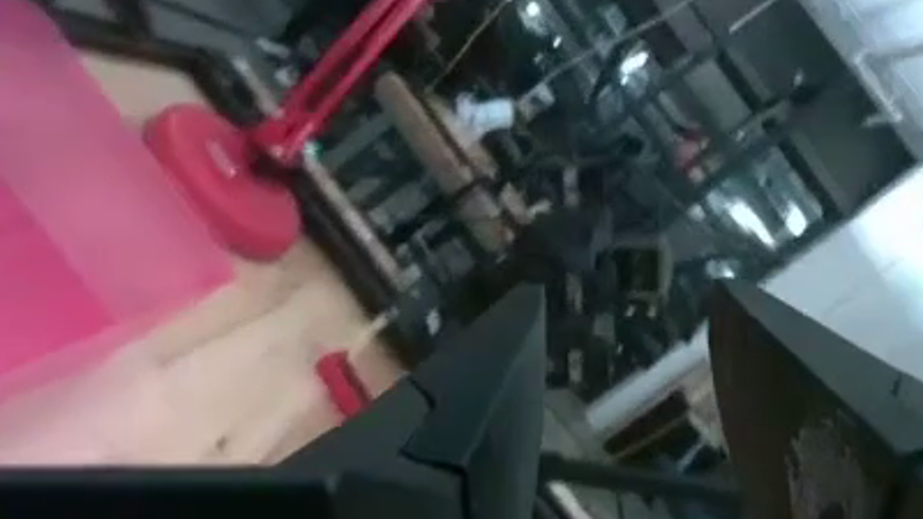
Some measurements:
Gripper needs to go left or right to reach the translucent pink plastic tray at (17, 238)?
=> left
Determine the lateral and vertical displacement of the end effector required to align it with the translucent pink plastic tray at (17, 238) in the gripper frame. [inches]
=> 11.5 inches left, 3.9 inches down
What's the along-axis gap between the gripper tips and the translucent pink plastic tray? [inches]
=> 9.8 inches
